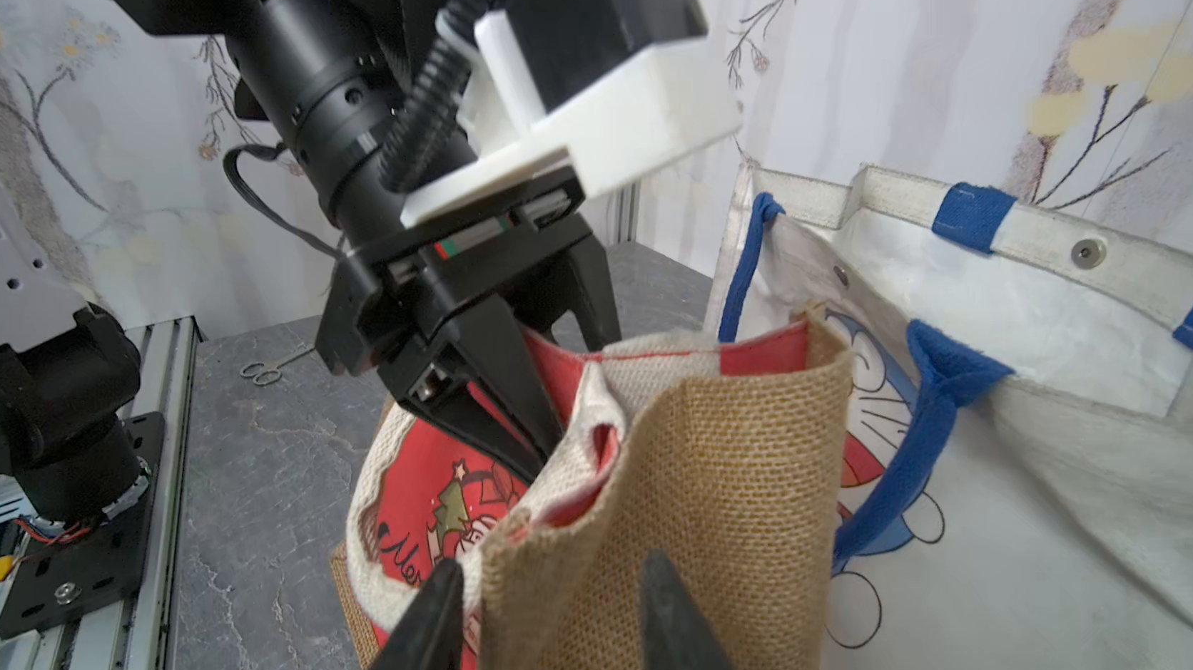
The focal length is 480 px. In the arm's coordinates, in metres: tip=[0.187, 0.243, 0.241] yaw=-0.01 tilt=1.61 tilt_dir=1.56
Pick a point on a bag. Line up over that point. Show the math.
Bag: pixel (1025, 591)
Spot straight below the gripper: below the picture
Gap right in the picture: about 0.186 m
Gap up in the picture: about 0.064 m
Picture right, in the arm's axes = (cos(yaw), sin(yaw)) = (cos(-0.01), sin(-0.01)) = (1.000, -0.010)
Picture up, in the arm's axes = (-sin(yaw), cos(yaw)) = (0.010, 1.000)
Move = gap right * picture right + gap up * picture up = 0.186 * (1.000, -0.010) + 0.064 * (0.010, 1.000) = (0.187, 0.062) m
Goal = tip + move = (0.187, 0.243) + (0.187, 0.062) = (0.374, 0.305) m
Length of the move = sqrt(0.187^2 + 0.062^2) = 0.197 m
Lined up before moving (within 0.02 m)? 0.197 >= 0.02, so no
